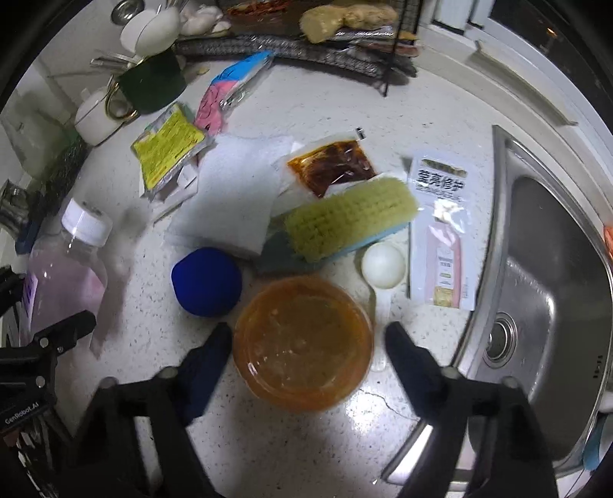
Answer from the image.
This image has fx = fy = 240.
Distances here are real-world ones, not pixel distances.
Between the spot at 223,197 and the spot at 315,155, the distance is 6.9 centimetres.
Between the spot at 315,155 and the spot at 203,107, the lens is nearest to the spot at 315,155.
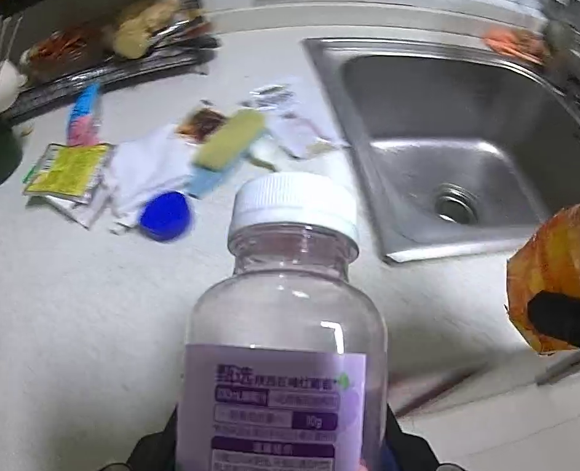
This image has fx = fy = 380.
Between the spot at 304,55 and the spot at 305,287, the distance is 49.0 centimetres.
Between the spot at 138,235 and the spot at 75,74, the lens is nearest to the spot at 138,235.
